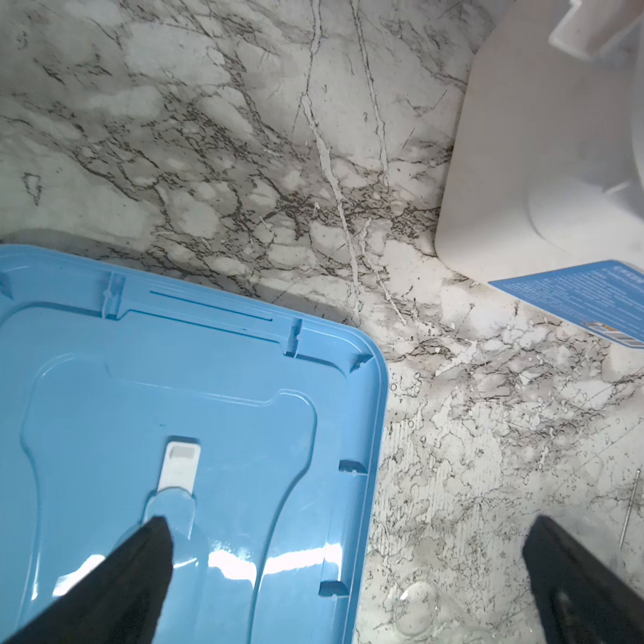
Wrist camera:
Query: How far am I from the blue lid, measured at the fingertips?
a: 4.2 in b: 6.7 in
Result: b
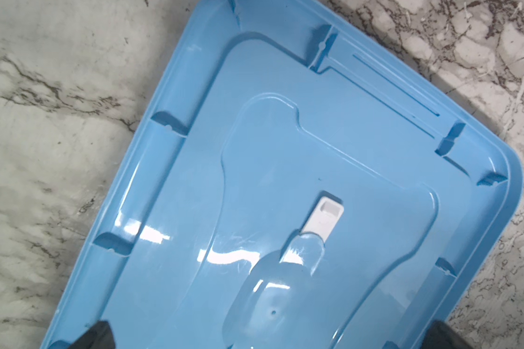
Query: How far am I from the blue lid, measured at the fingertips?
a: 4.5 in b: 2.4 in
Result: a
